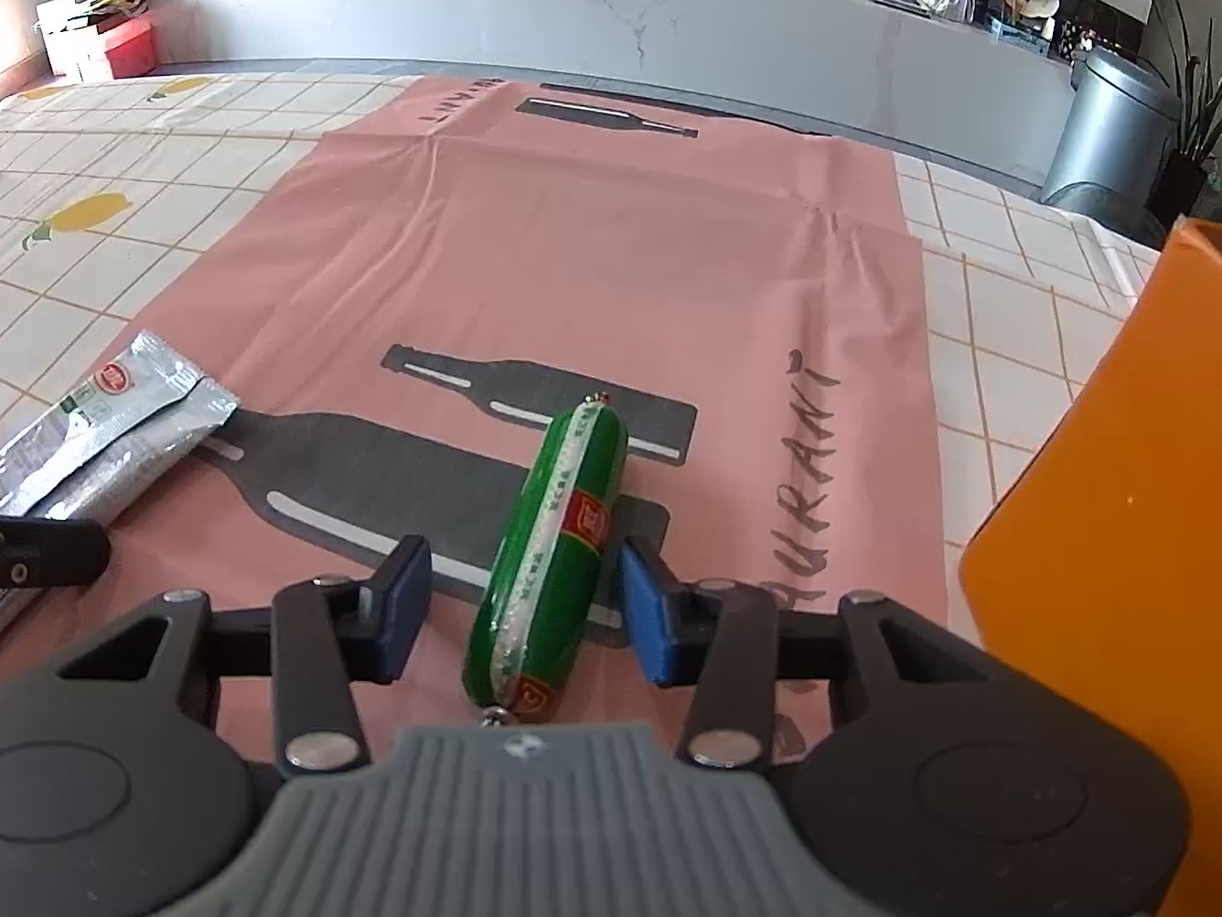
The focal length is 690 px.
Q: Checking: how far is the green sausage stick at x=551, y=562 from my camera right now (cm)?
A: It's roughly 13.2 centimetres from the lens.
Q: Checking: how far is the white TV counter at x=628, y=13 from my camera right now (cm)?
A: It's roughly 135.5 centimetres from the lens.
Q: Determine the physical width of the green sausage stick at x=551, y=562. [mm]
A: 21 millimetres
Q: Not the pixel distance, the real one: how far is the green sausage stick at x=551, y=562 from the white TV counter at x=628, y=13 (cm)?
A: Close to 151.8 centimetres.
